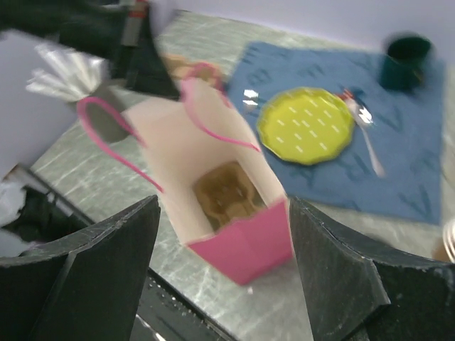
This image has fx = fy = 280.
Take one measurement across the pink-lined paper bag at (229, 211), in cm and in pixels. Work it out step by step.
Physical size: about 31.4 cm
Edge pixels: (171, 100), (262, 273)
Apparent size = sqrt((262 - 171)^2 + (273 - 100)^2) = 195 px
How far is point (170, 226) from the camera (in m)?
0.57
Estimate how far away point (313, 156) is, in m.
0.56
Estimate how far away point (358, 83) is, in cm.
63.7
